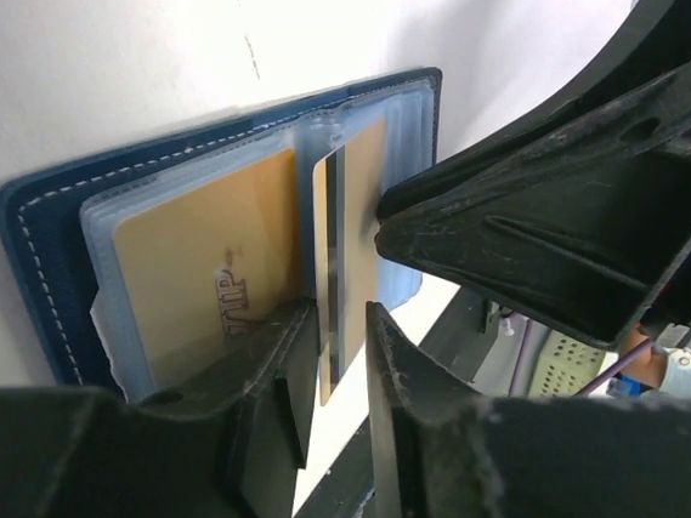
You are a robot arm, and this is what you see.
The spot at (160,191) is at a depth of 10.1cm.
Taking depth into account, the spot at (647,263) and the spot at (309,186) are 10.0cm apart.
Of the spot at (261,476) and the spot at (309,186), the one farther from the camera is the spot at (309,186).
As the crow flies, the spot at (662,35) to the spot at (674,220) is 5.9cm.
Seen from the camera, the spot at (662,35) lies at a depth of 14.0cm.
